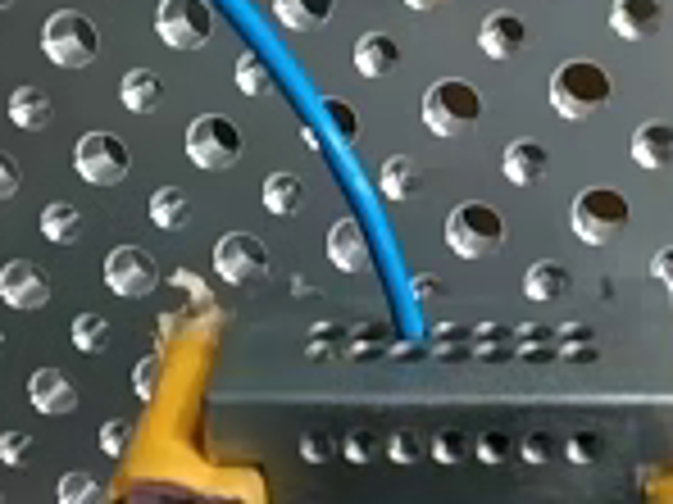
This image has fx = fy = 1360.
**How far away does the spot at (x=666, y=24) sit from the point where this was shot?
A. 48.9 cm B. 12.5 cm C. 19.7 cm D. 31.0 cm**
C

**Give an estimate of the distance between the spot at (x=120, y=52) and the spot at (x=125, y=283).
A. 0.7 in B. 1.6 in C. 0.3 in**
B

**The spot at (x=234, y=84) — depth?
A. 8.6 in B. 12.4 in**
A

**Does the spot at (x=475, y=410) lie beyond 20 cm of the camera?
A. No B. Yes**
A

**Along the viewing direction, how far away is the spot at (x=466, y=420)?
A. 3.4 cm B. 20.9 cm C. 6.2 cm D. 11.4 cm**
D

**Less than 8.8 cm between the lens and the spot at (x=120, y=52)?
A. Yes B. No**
B

